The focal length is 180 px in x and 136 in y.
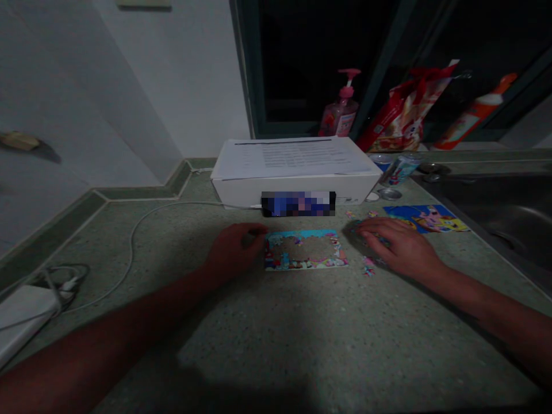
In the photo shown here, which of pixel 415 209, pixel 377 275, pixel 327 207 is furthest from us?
pixel 415 209

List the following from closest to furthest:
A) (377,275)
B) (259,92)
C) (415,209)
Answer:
(377,275)
(415,209)
(259,92)

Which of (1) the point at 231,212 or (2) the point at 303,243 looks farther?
(1) the point at 231,212

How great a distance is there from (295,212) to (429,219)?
1.030ft

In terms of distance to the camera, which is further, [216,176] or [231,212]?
[231,212]

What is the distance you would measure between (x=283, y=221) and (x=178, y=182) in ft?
1.09

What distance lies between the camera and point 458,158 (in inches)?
23.16

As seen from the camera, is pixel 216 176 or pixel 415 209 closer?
pixel 216 176

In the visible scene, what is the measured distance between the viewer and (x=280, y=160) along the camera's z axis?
397 mm

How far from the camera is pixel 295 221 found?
0.41 metres

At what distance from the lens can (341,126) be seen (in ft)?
1.63

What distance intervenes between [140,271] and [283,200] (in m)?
0.32

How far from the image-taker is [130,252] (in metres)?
0.36

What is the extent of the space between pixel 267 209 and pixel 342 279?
22.8cm

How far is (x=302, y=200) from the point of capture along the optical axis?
0.39m

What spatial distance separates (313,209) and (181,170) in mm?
405

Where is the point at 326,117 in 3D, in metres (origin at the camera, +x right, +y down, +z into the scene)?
(0.141, -0.327, 0.487)

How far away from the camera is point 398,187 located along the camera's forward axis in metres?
0.49

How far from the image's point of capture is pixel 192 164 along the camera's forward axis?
0.58 m

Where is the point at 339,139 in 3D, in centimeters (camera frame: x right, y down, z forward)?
(17.2, -23.9, 47.5)

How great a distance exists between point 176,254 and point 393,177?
574mm

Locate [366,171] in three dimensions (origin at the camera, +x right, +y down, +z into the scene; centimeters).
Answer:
(18.3, -9.4, 35.5)

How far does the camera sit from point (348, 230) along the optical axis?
0.39 meters
